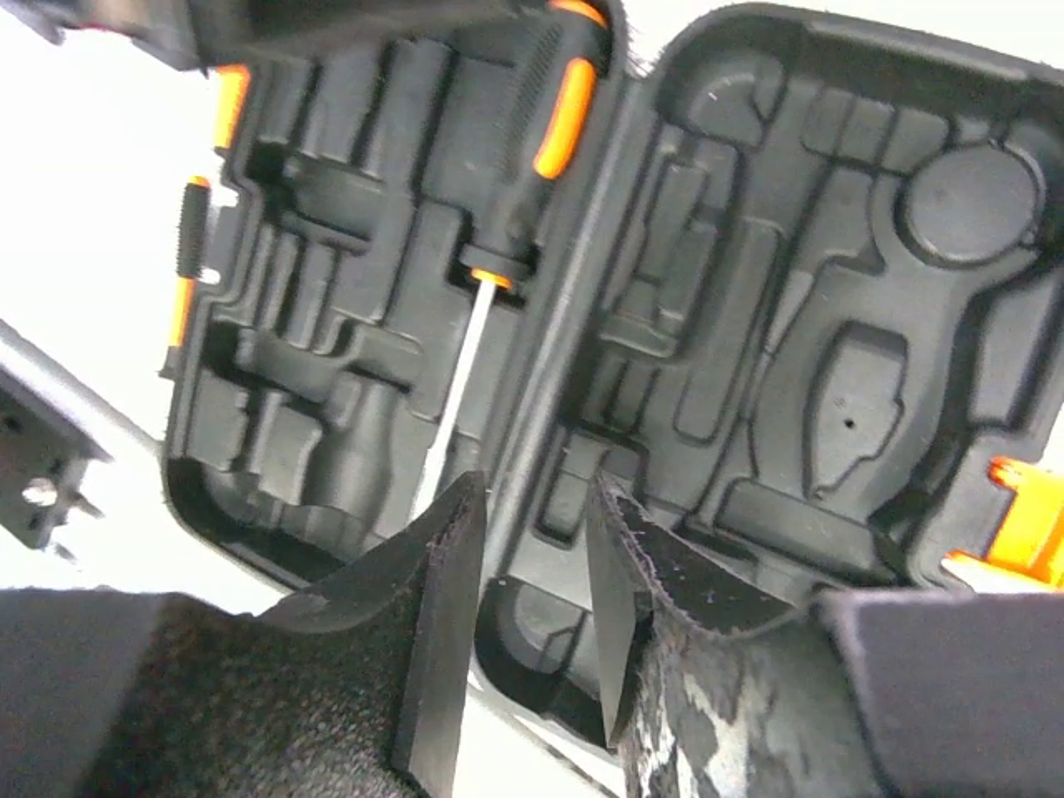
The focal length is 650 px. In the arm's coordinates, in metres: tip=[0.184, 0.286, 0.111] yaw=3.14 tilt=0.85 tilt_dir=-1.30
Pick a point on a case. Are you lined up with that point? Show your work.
Case: pixel (785, 315)
Spot straight below the gripper: (605, 446)
Offset right in the image ≈ 0.058 m
Offset up in the image ≈ 0.044 m
Image right, in the arm's axes = (cos(yaw), sin(yaw)) = (cos(3.14), sin(3.14)) = (-1.000, 0.002)
Image up, in the arm's axes = (-sin(yaw), cos(yaw)) = (-0.002, -1.000)
Move = offset right × image right + offset up × image up = 0.058 × (-1.000, 0.002) + 0.044 × (-0.002, -1.000) = (-0.058, -0.044) m
Goal = tip + move = (0.184, 0.286) + (-0.058, -0.044) = (0.126, 0.242) m
Distance to move = √((-0.058)² + (-0.044)²) = 0.073 m
Lined up (within 0.02 m)? 0.073 ≥ 0.02, so no
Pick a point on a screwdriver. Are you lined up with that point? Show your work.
Screwdriver: pixel (562, 65)
Spot straight below the gripper: (605, 446)
Offset right in the image ≈ -0.013 m
Offset up in the image ≈ 0.127 m
Image right, in the arm's axes = (cos(yaw), sin(yaw)) = (cos(3.14), sin(3.14)) = (-1.000, 0.002)
Image up, in the arm's axes = (-sin(yaw), cos(yaw)) = (-0.002, -1.000)
Move = offset right × image right + offset up × image up = -0.013 × (-1.000, 0.002) + 0.127 × (-0.002, -1.000) = (0.013, -0.127) m
Goal = tip + move = (0.184, 0.286) + (0.013, -0.127) = (0.197, 0.159) m
Distance to move = √(0.013² + (-0.127)²) = 0.128 m
Lined up (within 0.02 m)? 0.128 ≥ 0.02, so no
